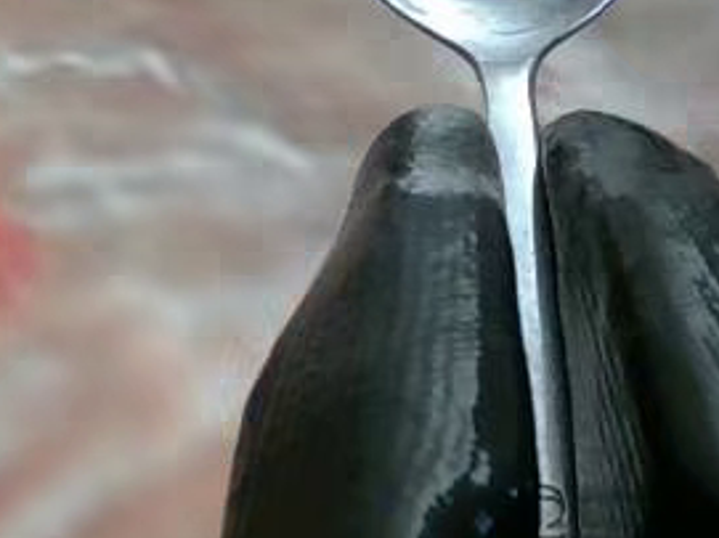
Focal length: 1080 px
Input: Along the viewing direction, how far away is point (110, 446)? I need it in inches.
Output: about 8.0 in
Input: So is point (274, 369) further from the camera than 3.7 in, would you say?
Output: nope
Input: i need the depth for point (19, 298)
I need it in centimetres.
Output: about 23.6 cm
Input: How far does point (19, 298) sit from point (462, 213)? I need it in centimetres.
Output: about 17.9 cm
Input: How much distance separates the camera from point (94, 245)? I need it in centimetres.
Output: about 25.4 cm
